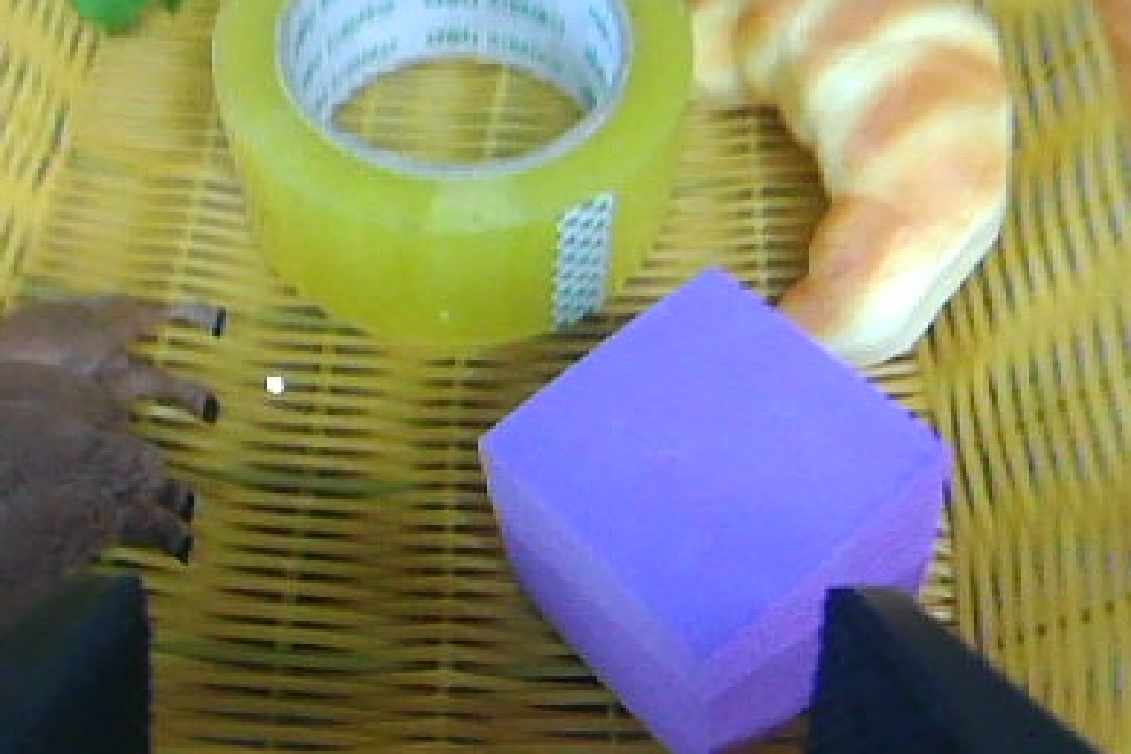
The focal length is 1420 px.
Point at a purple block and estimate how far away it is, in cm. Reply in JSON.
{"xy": [711, 474], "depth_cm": 24.6}
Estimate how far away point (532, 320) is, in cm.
32.7
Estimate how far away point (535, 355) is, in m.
0.330
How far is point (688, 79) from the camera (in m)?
0.319
